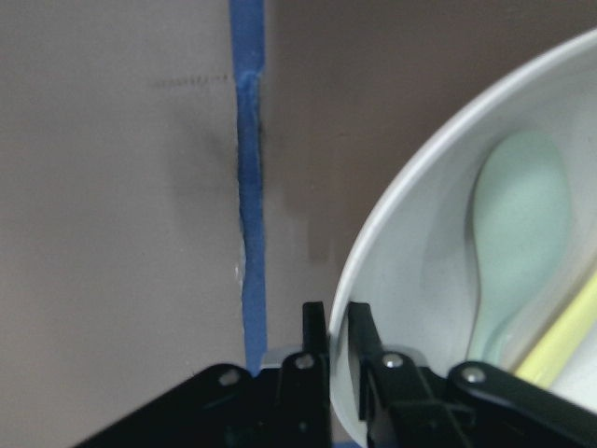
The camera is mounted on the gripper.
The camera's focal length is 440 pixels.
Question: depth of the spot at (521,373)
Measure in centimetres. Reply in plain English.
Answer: Maybe 18.8 cm.

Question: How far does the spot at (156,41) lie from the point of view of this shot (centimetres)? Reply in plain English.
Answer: It's about 12.9 cm away.

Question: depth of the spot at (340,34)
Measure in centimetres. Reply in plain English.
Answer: The spot at (340,34) sits about 13.3 cm away.

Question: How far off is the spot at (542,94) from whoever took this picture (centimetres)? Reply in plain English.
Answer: The spot at (542,94) sits about 13.1 cm away.

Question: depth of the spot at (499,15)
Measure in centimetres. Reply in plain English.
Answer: Maybe 13.5 cm.

